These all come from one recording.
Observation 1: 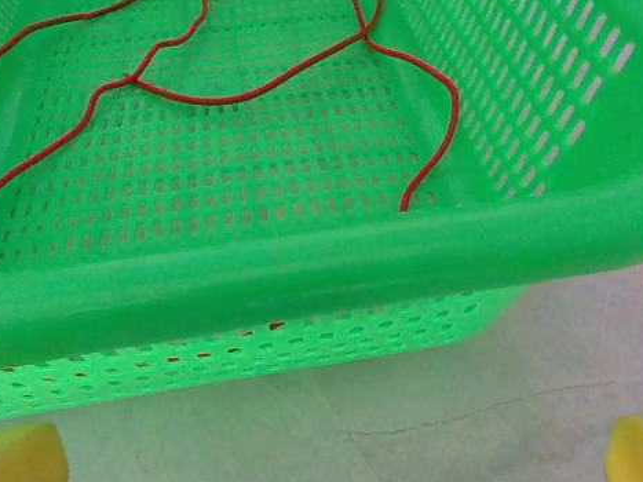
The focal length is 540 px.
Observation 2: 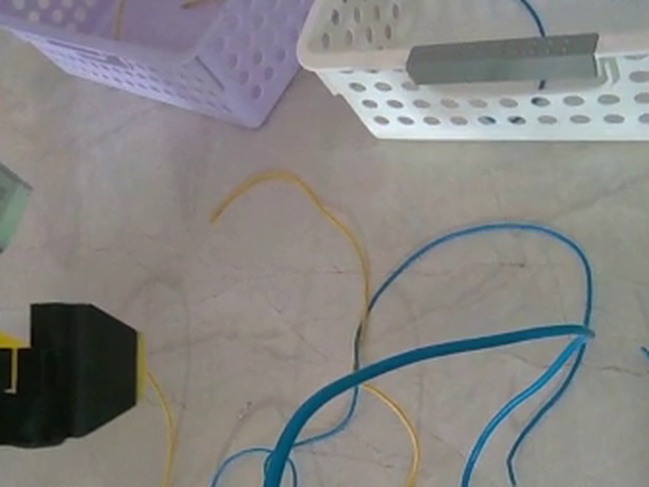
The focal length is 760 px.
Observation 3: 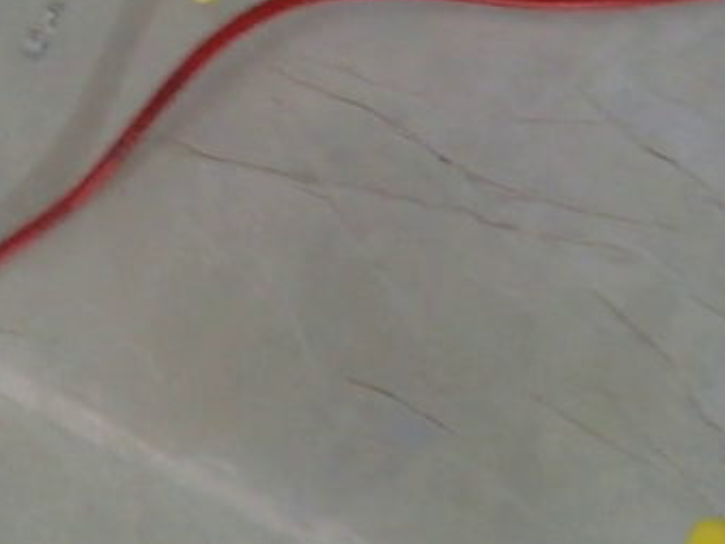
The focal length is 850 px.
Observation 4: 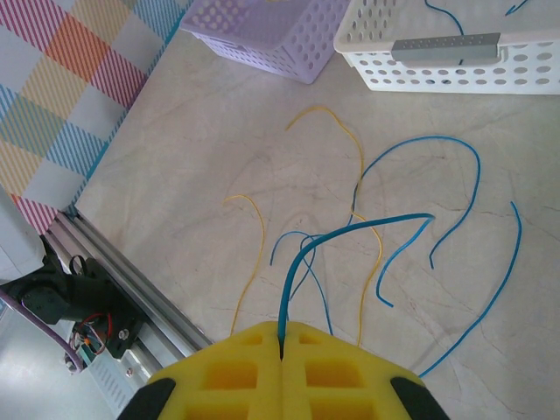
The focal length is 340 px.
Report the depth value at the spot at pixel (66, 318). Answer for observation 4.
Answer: 17.8 inches
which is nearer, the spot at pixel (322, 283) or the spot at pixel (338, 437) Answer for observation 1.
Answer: the spot at pixel (322, 283)
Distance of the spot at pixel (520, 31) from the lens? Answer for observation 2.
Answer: 17.2 inches
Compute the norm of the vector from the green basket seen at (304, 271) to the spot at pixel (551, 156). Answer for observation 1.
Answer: 4.6 inches
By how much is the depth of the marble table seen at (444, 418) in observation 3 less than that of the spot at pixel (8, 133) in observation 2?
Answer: 19.3 inches
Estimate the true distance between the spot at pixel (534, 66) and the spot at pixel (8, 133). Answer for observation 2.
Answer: 18.7 inches
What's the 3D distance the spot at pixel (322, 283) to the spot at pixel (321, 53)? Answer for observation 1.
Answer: 8.1 inches
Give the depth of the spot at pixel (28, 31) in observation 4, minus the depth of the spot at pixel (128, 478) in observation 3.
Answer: 17.6 inches
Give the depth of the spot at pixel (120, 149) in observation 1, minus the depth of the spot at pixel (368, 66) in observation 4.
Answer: -4.3 inches
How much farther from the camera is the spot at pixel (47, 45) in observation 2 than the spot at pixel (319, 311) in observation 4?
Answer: 9.1 inches
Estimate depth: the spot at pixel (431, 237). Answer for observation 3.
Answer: 5.7 inches
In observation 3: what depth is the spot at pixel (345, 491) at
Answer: 5.9 inches
